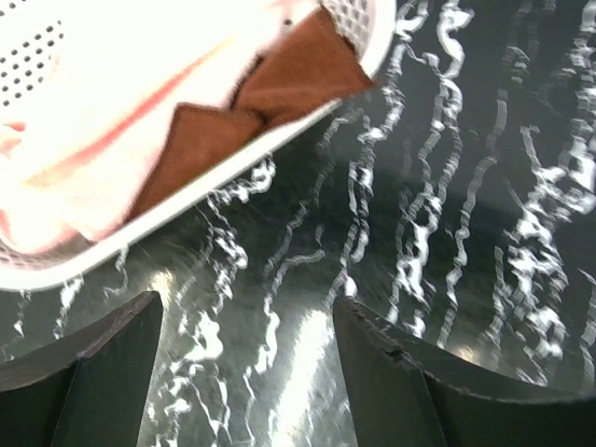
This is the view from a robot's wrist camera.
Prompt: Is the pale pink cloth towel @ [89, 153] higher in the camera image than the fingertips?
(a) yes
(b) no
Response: a

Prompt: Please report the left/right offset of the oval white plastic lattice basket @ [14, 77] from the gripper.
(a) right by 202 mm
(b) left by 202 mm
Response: b

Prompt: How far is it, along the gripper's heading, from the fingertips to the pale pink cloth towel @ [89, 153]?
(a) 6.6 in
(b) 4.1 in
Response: a

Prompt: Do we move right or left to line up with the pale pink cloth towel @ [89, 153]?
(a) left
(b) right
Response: a

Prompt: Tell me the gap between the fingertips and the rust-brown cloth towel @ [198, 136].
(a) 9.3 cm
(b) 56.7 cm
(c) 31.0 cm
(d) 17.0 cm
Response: d

